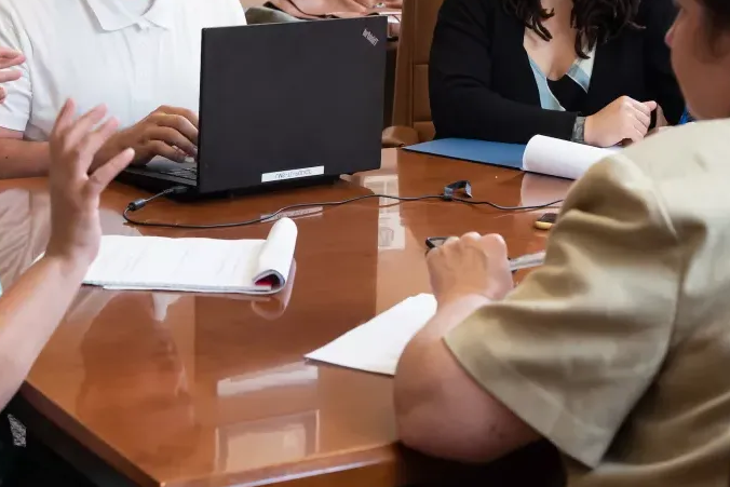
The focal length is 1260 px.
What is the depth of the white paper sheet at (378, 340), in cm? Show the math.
Edges: (314, 360), (432, 294)
True size ≈ 13.7 cm
Apparent size = √((432 - 314)² + (360 - 294)²) = 135 px
Depth = focal length × true size / apparent size = 1260 × 13.7 / 135 = 127.9 cm
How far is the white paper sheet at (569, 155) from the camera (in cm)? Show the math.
Edges: (532, 137), (615, 152)
True size ≈ 13.7 cm
Apparent size = √((615 - 532)² + (152 - 137)²) = 84 px
Depth = focal length × true size / apparent size = 1260 × 13.7 / 84 = 205.5 cm
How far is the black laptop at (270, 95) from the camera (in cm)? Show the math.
Edges: (121, 176), (380, 159)
True size ≈ 38.1 cm
Apparent size = √((380 - 121)² + (176 - 159)²) = 260 px
Depth = focal length × true size / apparent size = 1260 × 38.1 / 260 = 184.6 cm
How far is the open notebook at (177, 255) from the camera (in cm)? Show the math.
Edges: (95, 257), (294, 257)
True size ≈ 23.4 cm
Apparent size = 294 - 95 = 199 px
Depth = focal length × true size / apparent size = 1260 × 23.4 / 199 = 148.2 cm
